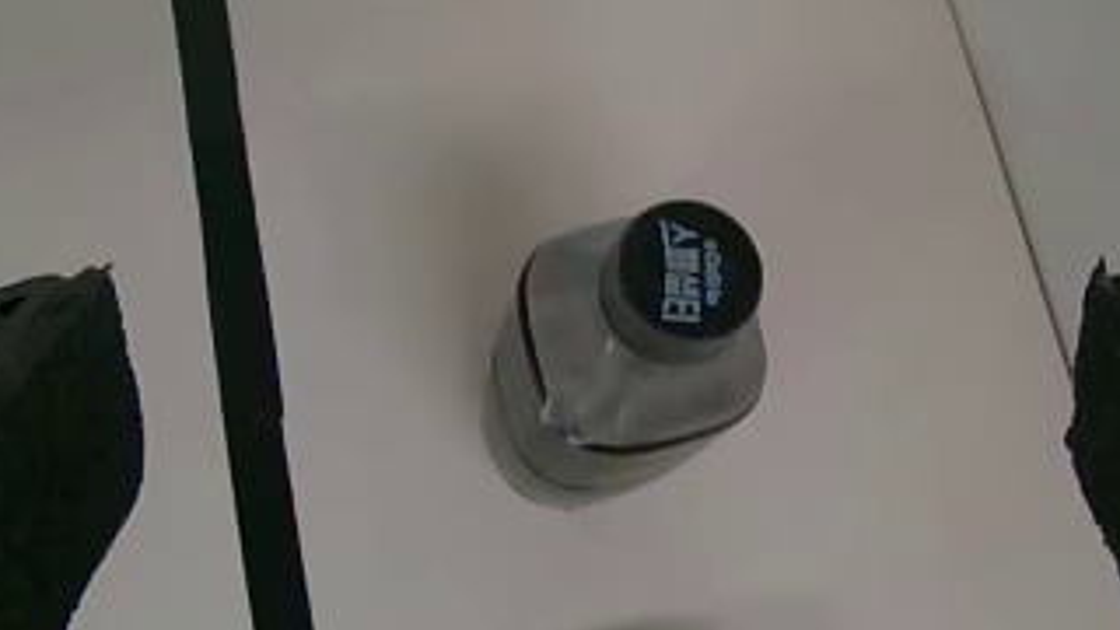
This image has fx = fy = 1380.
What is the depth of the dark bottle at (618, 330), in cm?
38.9
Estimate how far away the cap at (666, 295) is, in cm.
35.1
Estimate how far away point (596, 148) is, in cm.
53.7
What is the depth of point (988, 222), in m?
0.58
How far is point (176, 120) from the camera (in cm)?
49.5
